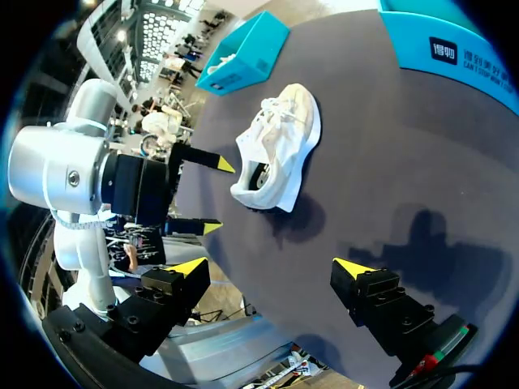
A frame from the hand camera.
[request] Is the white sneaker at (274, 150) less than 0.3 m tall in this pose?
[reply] yes
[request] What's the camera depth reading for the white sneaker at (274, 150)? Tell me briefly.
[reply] The white sneaker at (274, 150) sits about 0.268 m away.
